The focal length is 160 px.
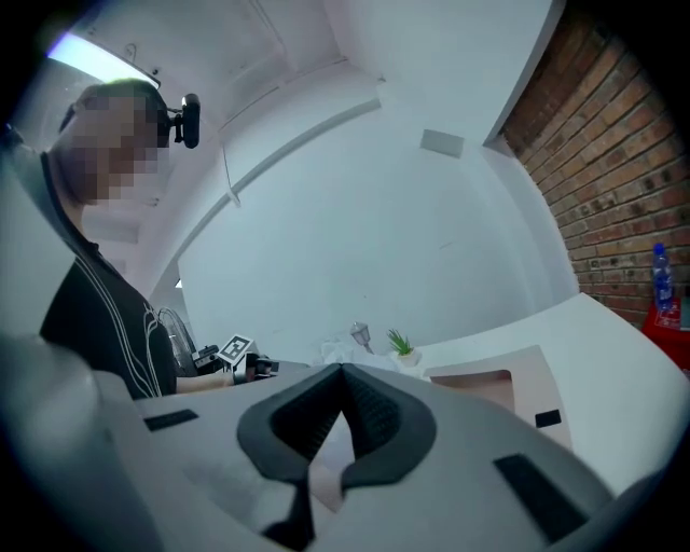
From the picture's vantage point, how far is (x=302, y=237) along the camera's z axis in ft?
2.791

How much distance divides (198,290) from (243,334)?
614 mm

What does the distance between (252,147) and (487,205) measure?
5.158 ft

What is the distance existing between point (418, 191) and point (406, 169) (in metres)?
0.139

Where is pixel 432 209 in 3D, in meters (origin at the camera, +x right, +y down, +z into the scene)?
(0.416, -0.321, 0.697)

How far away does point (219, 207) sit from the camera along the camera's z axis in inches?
40.19

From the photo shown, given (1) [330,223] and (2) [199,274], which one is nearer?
(1) [330,223]

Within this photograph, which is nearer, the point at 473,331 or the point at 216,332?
the point at 473,331

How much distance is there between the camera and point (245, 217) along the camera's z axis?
0.960 m

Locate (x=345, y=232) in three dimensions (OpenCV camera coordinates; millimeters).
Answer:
(-3, -220, 794)

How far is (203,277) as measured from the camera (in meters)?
1.065

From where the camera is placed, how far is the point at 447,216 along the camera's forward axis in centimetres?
67.9

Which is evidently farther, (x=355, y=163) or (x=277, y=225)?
(x=277, y=225)

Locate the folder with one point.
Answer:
(485,383)

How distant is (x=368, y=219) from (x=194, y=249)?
146.9cm

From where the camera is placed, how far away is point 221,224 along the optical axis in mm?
1022

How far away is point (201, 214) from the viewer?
41.16 inches

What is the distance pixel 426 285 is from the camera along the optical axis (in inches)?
27.60
